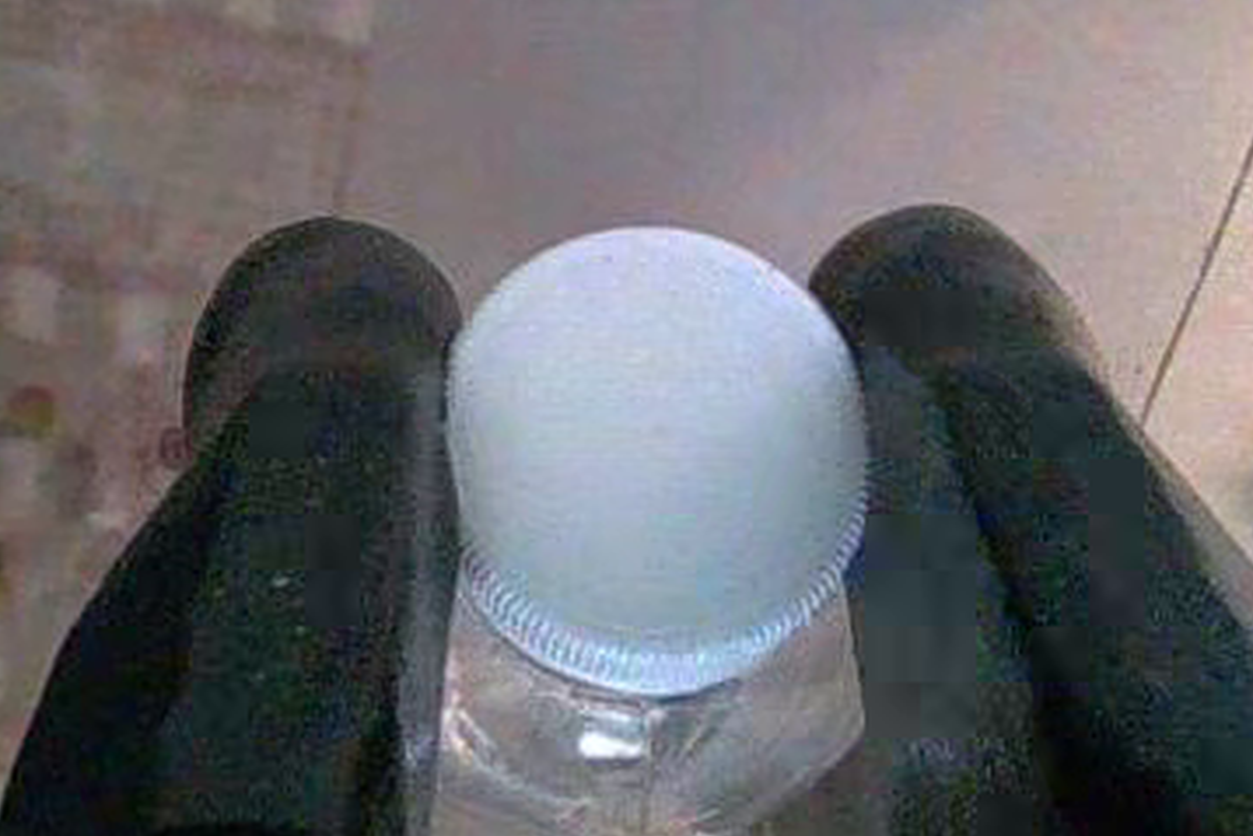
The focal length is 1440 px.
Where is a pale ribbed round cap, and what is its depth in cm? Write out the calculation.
Pixel: (656, 463)
Endpoints: (633, 228), (685, 690)
Size in pixels = √((685 − 633)² + (690 − 228)²) = 465 px
Real size ≈ 2.9 cm
Distance = focal length × real size ÷ size in pixels = 1440 × 2.9 ÷ 465 = 9.0 cm
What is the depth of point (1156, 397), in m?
0.647
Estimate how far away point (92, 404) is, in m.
0.687
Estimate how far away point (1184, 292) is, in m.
0.643
